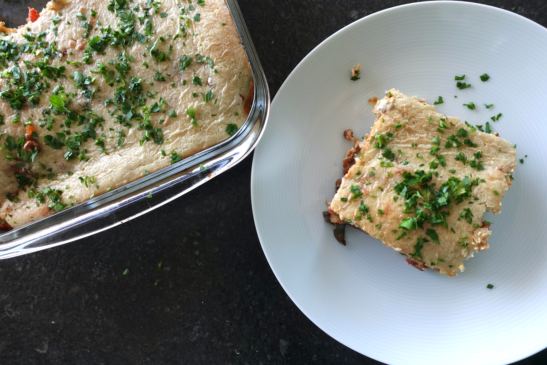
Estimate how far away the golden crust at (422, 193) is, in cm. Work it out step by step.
Edges: (343, 165), (489, 237)
Actual span: about 12.4 cm
Span in pixels = sqrt((489 - 343)^2 + (237 - 165)^2) = 163 px
Focal length: about 360 px
Depth = focal length * actual span / span in pixels = 360 * 12.4 / 163 = 27.4 cm
